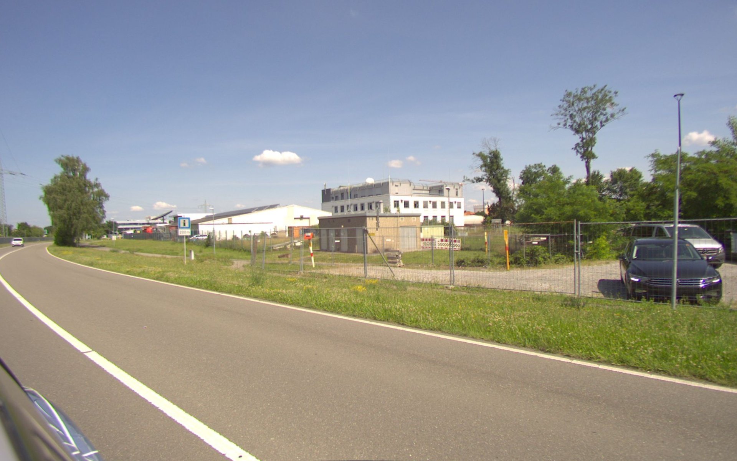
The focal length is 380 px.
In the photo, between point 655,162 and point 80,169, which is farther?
point 80,169

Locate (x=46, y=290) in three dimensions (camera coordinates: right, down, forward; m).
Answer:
(-9.47, 1.77, 11.47)

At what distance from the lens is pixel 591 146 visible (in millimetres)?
63901

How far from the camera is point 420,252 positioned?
3169 centimetres

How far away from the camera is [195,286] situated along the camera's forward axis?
37.1 feet

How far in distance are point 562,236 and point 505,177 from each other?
180ft

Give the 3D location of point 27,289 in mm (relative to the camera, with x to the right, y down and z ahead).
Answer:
(-10230, 1785, 11700)

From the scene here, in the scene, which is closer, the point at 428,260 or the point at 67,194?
the point at 428,260

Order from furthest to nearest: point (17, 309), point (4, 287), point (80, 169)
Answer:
point (80, 169), point (4, 287), point (17, 309)

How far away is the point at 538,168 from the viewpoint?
77509 mm

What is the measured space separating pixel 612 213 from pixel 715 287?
607 inches

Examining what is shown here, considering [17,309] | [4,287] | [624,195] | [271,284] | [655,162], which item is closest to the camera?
[17,309]

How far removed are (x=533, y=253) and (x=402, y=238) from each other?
13271 millimetres

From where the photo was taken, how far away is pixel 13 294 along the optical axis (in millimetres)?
10617

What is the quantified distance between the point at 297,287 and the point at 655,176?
2211cm

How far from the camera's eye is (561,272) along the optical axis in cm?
1581

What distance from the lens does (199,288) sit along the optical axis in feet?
36.0

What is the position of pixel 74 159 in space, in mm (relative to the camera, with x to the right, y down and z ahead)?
(-49288, -11571, 65516)

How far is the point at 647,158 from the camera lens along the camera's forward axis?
23.6 meters

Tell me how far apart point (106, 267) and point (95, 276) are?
16.7 ft

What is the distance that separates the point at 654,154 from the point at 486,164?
5746 centimetres

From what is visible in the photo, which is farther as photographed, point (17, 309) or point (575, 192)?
point (575, 192)

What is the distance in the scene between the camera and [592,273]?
15.1m
